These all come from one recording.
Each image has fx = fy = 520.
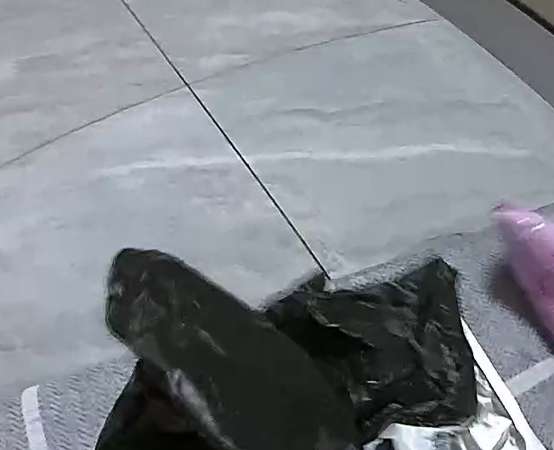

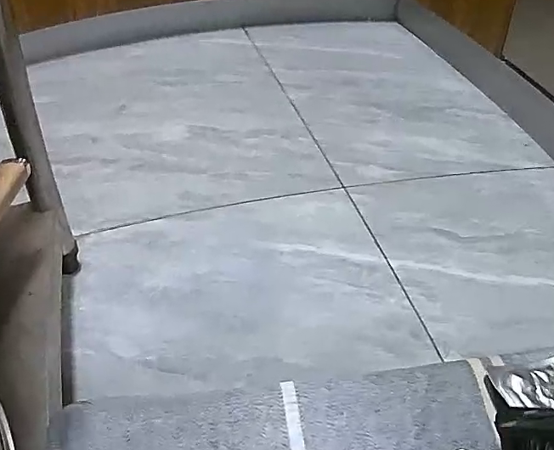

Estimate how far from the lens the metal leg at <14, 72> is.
48.3cm.

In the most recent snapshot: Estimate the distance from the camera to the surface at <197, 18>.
129.8cm.

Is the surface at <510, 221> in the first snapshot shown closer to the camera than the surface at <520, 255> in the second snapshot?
Yes.

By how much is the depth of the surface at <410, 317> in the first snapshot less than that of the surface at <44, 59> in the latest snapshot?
109.9cm.

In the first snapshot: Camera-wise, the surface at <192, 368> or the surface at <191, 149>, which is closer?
The surface at <192, 368>.

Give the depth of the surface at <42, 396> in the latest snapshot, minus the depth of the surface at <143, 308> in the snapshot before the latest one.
28.6cm.

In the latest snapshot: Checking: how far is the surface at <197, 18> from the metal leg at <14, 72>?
90.2cm.

